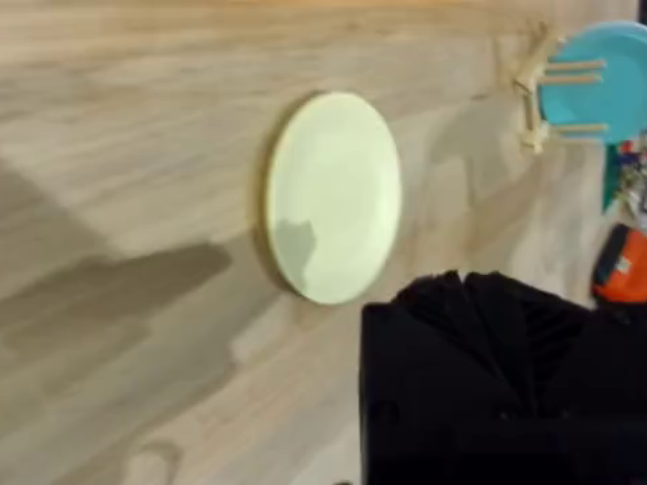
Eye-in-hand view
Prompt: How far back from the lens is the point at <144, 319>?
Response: The estimated depth of the point at <144, 319> from the camera is 0.198 m.

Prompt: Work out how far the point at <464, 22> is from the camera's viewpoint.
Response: Relative to the camera, the point at <464, 22> sits at a depth of 0.374 m.

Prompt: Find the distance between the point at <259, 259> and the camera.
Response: Relative to the camera, the point at <259, 259> sits at a depth of 0.240 m.

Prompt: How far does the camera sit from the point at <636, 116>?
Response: From the lens, the point at <636, 116> is about 0.469 m away.

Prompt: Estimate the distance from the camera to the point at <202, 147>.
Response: The camera depth at the point at <202, 147> is 0.208 m.

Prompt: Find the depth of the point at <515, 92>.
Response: Measured from the camera, the point at <515, 92> is 0.474 m away.

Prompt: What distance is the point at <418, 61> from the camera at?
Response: Seen from the camera, the point at <418, 61> lies at a depth of 0.329 m.

